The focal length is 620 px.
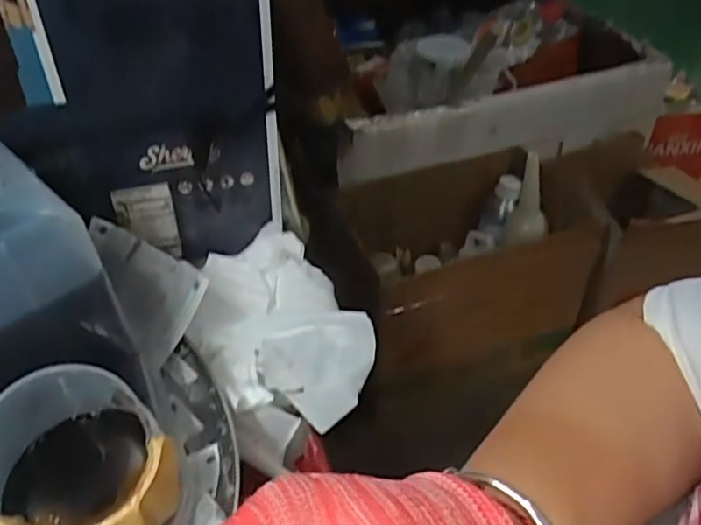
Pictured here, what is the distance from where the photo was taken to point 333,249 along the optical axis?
1.045 metres

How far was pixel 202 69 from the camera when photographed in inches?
18.05

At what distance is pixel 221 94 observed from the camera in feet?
1.534

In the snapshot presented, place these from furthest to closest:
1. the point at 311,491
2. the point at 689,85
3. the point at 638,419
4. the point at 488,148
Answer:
the point at 689,85
the point at 488,148
the point at 638,419
the point at 311,491

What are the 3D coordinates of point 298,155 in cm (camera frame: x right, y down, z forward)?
(-10.5, -21.5, 124.1)

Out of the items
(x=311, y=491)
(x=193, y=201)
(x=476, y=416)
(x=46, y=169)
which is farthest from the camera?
(x=476, y=416)

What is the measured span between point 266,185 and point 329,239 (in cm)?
51.0

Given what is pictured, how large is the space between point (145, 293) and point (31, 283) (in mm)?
158

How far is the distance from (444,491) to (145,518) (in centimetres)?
18.2

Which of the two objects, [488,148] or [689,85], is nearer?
[488,148]

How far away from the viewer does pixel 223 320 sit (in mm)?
484

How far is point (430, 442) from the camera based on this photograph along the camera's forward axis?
1.183m

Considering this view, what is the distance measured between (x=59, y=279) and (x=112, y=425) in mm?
95

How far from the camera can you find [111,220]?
19.83 inches

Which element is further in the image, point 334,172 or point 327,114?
point 334,172

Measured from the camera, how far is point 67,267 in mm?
329

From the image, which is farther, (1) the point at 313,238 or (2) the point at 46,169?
(1) the point at 313,238

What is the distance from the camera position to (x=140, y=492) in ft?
0.997

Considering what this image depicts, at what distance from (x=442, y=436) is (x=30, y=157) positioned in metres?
0.935

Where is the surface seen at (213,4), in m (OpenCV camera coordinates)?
(-0.096, -0.181, 0.433)

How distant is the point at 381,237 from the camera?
153.4 centimetres

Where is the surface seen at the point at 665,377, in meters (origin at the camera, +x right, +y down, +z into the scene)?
(0.148, 0.054, 0.290)

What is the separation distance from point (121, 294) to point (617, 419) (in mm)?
369
